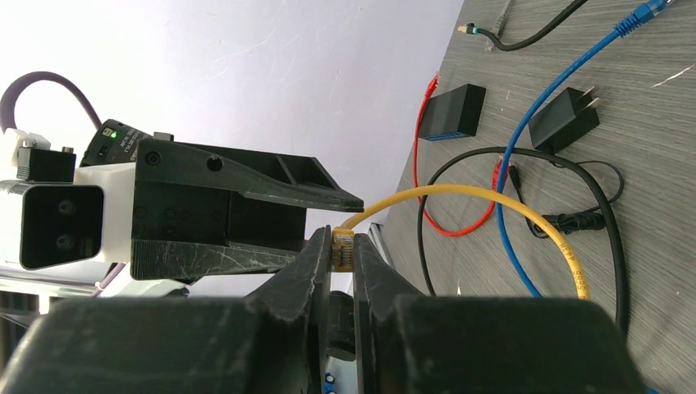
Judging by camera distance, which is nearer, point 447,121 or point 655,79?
point 655,79

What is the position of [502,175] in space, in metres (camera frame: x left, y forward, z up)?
(-0.152, 0.352, 0.023)

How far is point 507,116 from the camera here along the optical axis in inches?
16.45

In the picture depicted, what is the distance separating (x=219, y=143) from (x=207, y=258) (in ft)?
1.877

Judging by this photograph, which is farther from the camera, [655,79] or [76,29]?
[76,29]

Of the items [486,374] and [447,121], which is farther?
[447,121]

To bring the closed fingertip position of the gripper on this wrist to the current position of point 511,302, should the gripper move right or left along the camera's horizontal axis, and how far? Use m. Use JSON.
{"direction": "right", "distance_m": 0.019}

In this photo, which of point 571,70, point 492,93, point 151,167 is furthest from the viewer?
point 492,93

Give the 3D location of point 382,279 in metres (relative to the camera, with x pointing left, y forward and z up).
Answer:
(-0.008, 0.091, -0.021)

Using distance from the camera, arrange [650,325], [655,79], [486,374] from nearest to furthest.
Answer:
[486,374]
[650,325]
[655,79]

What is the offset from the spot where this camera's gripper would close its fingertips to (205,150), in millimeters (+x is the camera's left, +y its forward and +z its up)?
(73, 37, 42)

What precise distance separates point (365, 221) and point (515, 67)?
1.597 feet

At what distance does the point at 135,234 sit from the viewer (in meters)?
0.189

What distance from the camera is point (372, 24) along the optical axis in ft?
2.139

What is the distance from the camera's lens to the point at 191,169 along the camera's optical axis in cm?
18.5

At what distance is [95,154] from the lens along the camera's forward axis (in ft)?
0.807

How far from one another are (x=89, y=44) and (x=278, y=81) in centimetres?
32.8

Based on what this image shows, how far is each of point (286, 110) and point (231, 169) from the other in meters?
0.543

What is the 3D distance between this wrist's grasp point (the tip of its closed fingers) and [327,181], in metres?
0.060

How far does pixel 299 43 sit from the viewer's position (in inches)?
25.70

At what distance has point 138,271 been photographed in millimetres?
188

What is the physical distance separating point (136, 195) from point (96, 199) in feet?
0.080

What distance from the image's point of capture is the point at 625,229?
25.4 cm

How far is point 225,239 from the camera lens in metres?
0.200

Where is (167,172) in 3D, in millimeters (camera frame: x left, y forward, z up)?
(96, 185, 13)

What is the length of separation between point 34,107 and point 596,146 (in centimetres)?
87.8

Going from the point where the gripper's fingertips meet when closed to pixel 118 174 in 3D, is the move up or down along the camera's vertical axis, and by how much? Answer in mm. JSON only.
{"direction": "up", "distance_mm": 30}
